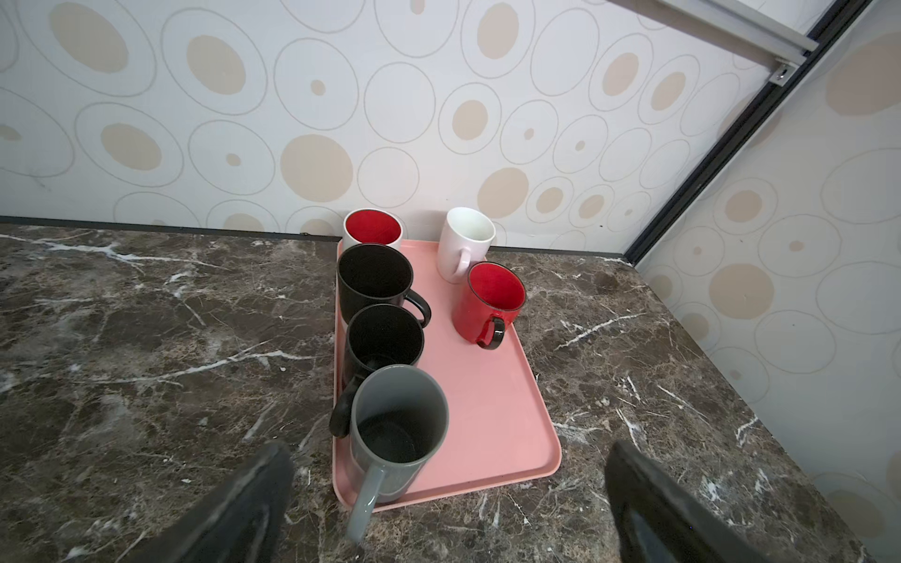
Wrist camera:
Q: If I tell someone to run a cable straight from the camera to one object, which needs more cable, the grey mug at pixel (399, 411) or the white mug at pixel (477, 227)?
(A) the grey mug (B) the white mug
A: (B)
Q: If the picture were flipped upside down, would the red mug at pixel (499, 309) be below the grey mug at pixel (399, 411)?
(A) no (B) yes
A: (B)
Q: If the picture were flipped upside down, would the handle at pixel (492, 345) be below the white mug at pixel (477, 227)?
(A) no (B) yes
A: (A)
